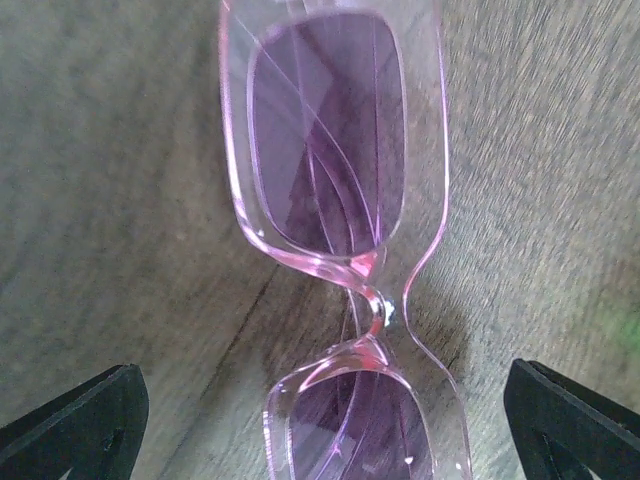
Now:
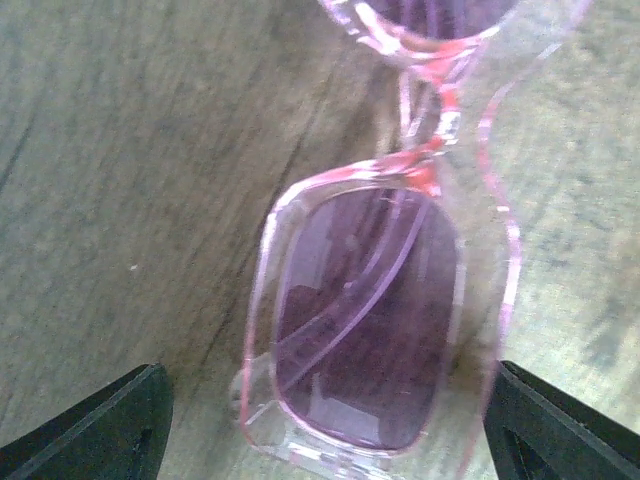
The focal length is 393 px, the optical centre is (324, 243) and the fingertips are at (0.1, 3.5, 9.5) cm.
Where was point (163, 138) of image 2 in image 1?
[143, 278]
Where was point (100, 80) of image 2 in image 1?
[89, 226]
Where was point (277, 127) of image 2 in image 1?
[244, 275]
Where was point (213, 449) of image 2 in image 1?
out of view
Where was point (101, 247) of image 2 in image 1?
[75, 369]
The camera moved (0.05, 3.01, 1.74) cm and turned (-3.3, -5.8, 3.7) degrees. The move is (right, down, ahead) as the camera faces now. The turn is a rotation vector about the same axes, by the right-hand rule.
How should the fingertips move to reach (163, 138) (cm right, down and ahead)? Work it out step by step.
In image 1: (143, 278)
Lens distortion: small
Without the rotation = (143, 278) rotated by (3.3, 5.8, -3.7) degrees = (192, 264)
Parallax in y = 264 - 138 = 126 px
Pixels from centre = 264 - 243 = 21 px
Depth = (focal length * move down - pixels from centre * move ahead) / parallax = (393 * 3.01 - 21 * 1.74) / 126 = (1182.93 - 36.54) / 126 = 1146.39 / 126 = 9.1 cm
Right of the camera = (x - centre x) * depth / focal length = (163 - 324) * 9.1 / 393 = -3.7 cm
Down from the camera = (y - centre y) * depth / focal length = (138 - 243) * 9.1 / 393 = -2.4 cm
Offset = (right, down, depth) - fingertips = (-3.7, -2.4, 9.1) - (0.1, 3.5, 9.5) = (-3.8, -5.9, -0.4) cm
Between the fingers? no
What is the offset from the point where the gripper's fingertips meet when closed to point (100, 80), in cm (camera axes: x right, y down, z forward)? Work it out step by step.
In image 1: (89, 226)
Lens distortion: small
Without the rotation = (89, 226) rotated by (3.3, 5.8, -3.7) degrees = (138, 218)
Parallax in y = 218 - 80 = 138 px
Pixels from centre = 218 - 243 = -25 px
Depth = (focal length * move down - pixels from centre * move ahead) / parallax = (393 * 3.01 - (-25) * 1.74) / 138 = (1182.93 - (-43.5)) / 138 = 1226.43 / 138 = 8.9 cm
Right of the camera = (x - centre x) * depth / focal length = (100 - 324) * 8.9 / 393 = -5.1 cm
Down from the camera = (y - centre y) * depth / focal length = (80 - 243) * 8.9 / 393 = -3.7 cm
Offset = (right, down, depth) - fingertips = (-5.1, -3.7, 8.9) - (0.1, 3.5, 9.5) = (-5.2, -7.2, -0.6) cm
Between the fingers? no
